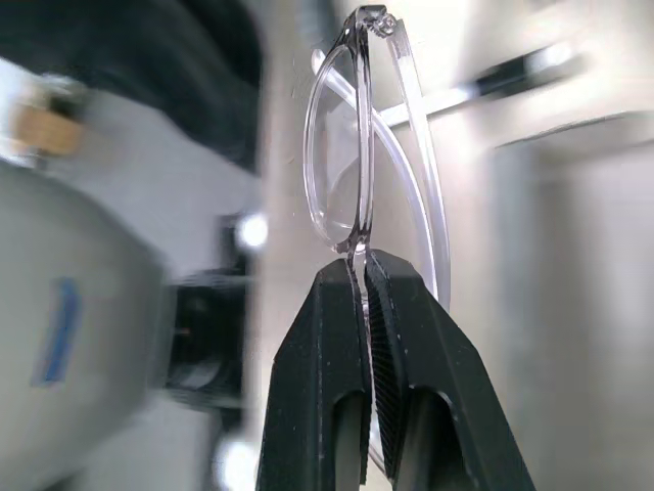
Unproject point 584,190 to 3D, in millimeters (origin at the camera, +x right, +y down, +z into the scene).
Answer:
(106, -23, 162)

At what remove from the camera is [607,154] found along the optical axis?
15.9cm

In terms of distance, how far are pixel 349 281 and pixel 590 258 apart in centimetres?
12.7

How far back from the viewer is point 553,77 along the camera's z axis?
0.608 feet

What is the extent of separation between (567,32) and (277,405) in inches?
8.49

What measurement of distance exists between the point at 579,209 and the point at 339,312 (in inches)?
5.46

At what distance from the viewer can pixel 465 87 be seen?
20.5 cm

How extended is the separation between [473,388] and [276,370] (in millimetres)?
30

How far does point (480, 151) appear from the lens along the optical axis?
7.65 inches

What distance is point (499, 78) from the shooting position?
0.645 feet

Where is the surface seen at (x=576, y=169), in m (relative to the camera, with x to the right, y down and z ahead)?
(0.105, -0.032, 0.164)

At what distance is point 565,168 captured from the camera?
6.56 inches

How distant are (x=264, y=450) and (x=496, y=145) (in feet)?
0.591

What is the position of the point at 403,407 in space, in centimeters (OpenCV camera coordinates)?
(1.2, 2.4, 6.1)

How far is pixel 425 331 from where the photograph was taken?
0.218 feet

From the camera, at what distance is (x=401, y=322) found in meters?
0.067

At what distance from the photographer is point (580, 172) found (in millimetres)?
163
